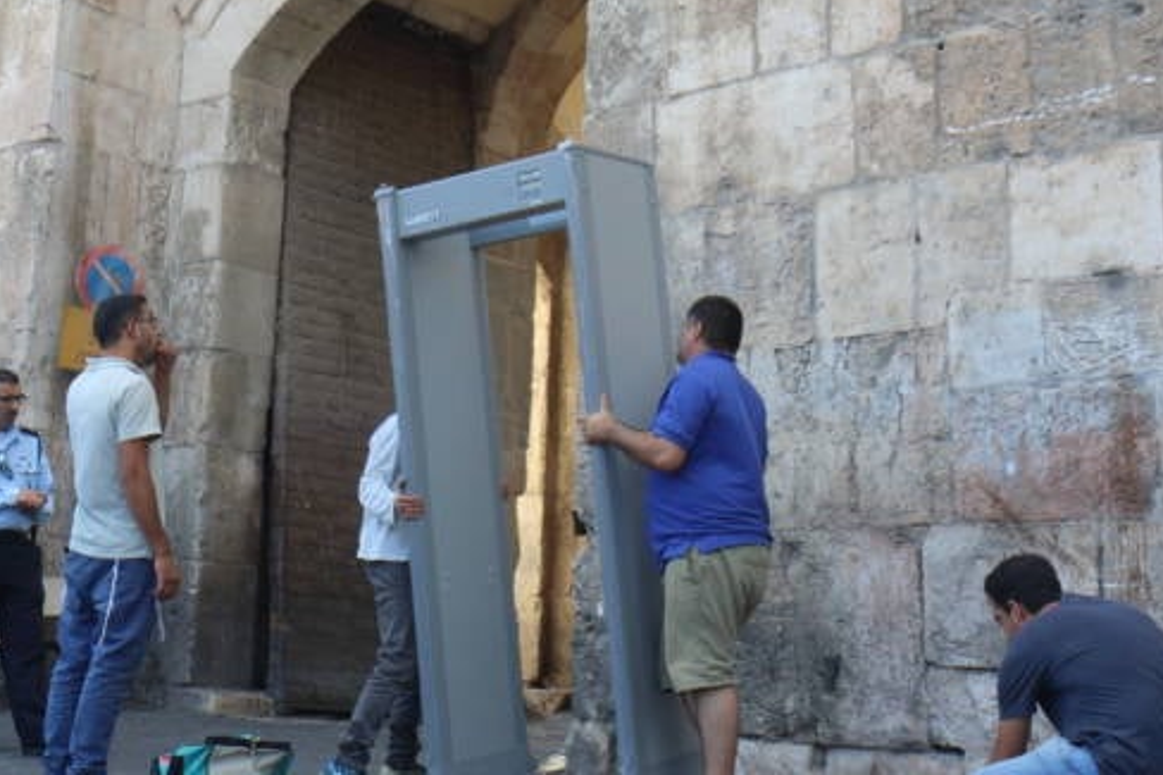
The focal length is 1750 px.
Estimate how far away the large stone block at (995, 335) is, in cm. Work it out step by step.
Opposite edges: (1015, 283), (1015, 382)
Real span ≈ 30.0 cm
Span in the image = 382 - 283 = 99 px
Distance = focal length * real span / span in the image = 1750 * 30.0 / 99 = 530.3 cm
